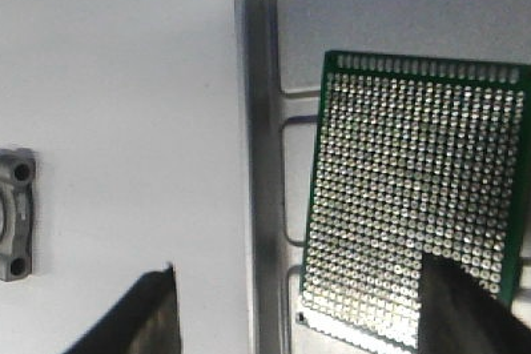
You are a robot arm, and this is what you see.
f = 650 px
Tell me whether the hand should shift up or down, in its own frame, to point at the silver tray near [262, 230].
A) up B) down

B

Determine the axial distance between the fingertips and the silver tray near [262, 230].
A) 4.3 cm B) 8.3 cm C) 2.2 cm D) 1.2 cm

B

